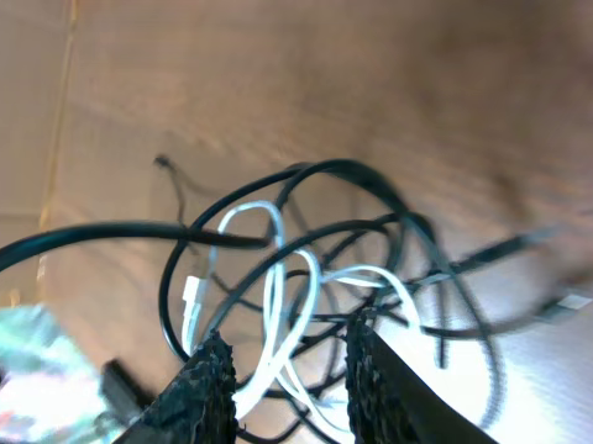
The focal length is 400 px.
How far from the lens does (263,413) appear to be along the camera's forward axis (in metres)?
0.450

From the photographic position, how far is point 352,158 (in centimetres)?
37.7

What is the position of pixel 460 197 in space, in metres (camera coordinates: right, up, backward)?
(0.127, 0.019, -0.320)

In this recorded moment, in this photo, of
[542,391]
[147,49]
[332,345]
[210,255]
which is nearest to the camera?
[542,391]

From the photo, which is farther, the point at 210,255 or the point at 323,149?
the point at 210,255

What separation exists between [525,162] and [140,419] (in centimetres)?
30.6

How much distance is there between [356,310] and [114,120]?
20.40 inches

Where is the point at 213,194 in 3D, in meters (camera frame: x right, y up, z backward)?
(-0.105, 0.035, -0.498)

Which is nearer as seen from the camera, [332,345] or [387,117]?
[387,117]

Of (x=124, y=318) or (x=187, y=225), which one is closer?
(x=187, y=225)

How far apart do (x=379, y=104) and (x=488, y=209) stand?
0.424 ft

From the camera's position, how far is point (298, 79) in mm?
416

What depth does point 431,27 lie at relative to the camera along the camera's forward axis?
0.332 m

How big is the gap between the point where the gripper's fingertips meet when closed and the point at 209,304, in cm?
42.8

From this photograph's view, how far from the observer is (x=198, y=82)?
1.688 feet

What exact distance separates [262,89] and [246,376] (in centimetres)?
33.0

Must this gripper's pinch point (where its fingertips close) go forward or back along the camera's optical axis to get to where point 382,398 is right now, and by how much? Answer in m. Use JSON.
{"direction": "back", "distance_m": 0.026}

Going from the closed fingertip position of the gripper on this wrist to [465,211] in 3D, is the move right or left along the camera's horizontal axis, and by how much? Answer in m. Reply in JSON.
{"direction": "right", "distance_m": 0.136}

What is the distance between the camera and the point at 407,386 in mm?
68

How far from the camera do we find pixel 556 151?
0.281 metres

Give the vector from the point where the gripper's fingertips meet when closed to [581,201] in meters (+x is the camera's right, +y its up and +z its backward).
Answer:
(0.193, 0.048, -0.179)

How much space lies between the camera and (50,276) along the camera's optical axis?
2.697 feet

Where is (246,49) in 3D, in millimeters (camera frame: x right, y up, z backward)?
(-59, 200, -462)

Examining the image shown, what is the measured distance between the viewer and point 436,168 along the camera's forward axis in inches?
13.02

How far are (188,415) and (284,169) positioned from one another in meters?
0.371

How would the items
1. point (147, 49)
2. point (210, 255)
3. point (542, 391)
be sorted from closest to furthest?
point (542, 391), point (210, 255), point (147, 49)

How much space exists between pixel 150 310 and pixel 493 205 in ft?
1.589
